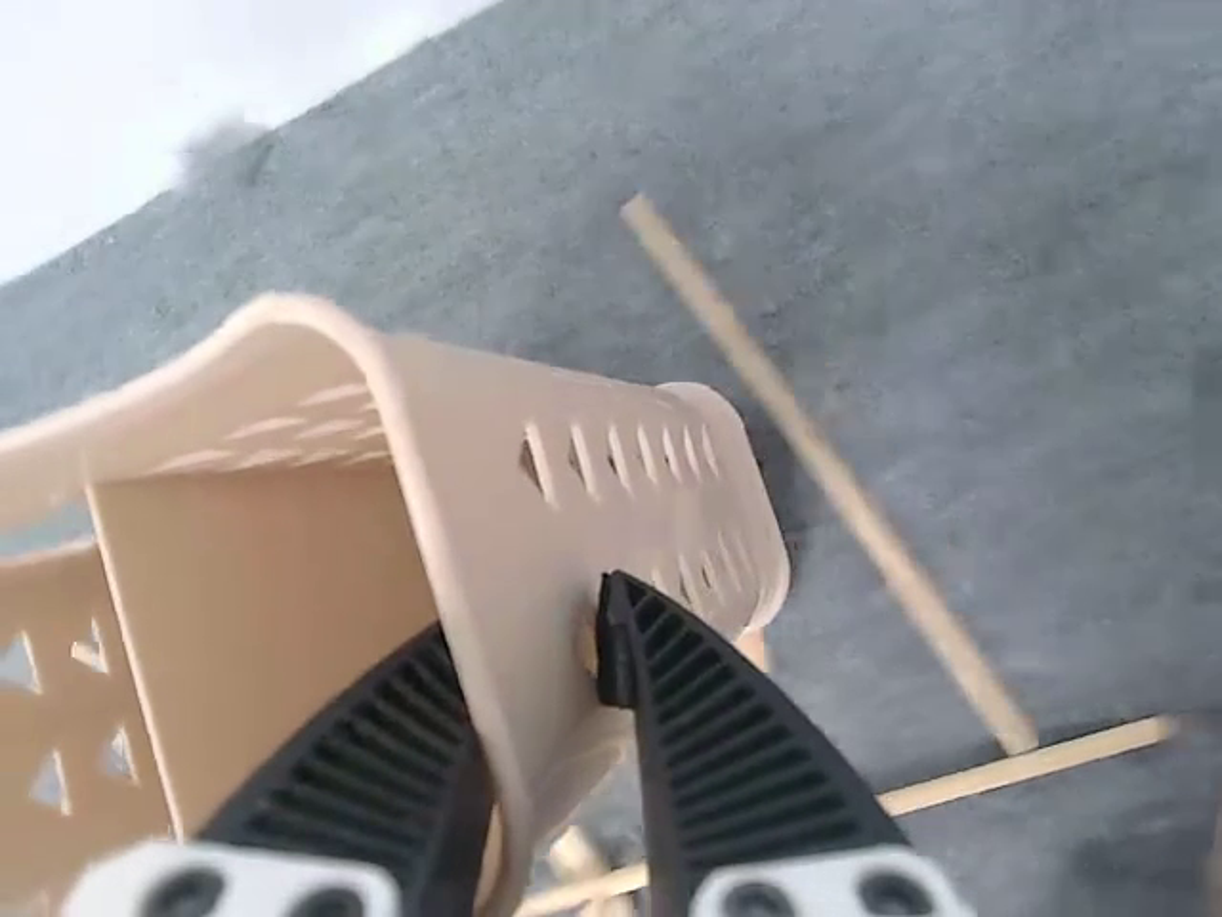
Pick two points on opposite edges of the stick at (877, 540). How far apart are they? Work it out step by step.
Physical size: about 19.5 cm
Opposite edges: (632, 199), (1028, 749)
Apparent size = sqrt((1028 - 632)^2 + (749 - 199)^2) = 678 px
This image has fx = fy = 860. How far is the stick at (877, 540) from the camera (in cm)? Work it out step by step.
Depth = focal length * physical size / apparent size = 860 * 19.5 / 678 = 24.7 cm
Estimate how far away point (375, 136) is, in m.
0.31
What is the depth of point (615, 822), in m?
0.25
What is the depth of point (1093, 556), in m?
0.22
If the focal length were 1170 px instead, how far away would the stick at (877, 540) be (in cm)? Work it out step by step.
Depth = focal length * physical size / apparent size = 1170 * 19.5 / 678 = 33.7 cm
